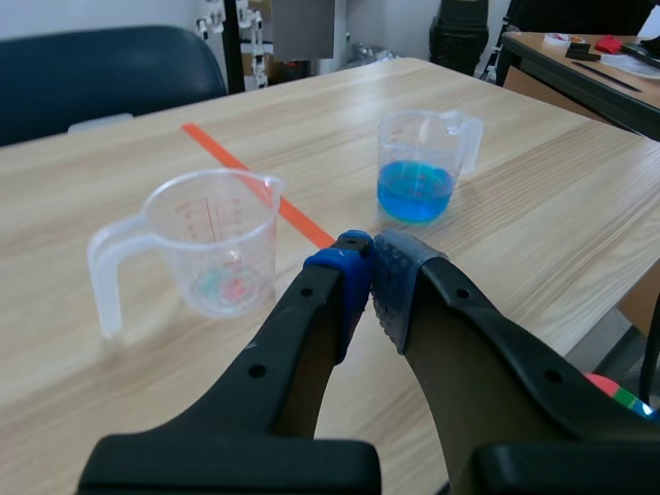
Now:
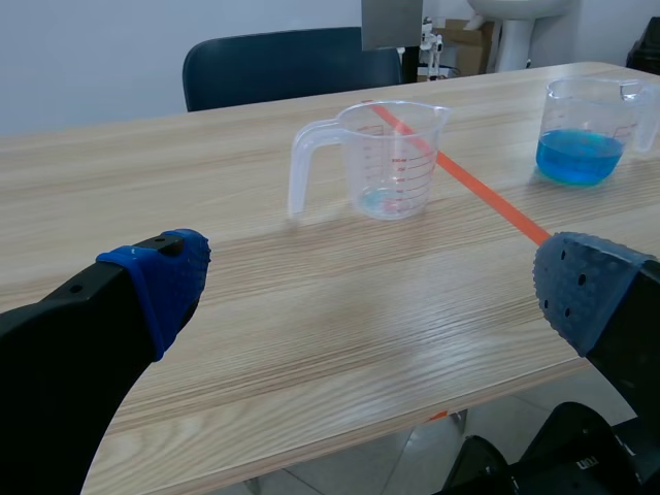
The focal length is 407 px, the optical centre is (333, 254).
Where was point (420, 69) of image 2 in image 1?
[243, 46]
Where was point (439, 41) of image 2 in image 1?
[259, 18]
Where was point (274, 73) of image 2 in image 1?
[59, 91]
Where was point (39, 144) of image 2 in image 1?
out of view
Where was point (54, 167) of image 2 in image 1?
out of view
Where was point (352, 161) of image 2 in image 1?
[172, 268]
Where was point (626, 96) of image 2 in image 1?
[449, 129]
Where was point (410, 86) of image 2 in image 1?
[235, 98]
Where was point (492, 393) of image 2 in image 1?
out of view
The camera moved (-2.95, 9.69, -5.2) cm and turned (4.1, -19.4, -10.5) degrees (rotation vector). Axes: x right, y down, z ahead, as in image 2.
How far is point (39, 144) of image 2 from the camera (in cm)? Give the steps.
Match in image 1: out of view, so can't triangulate
Depth ≈ 57.1 cm
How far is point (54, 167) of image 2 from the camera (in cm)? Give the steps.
Match in image 1: out of view, so can't triangulate
Depth ≈ 50.6 cm
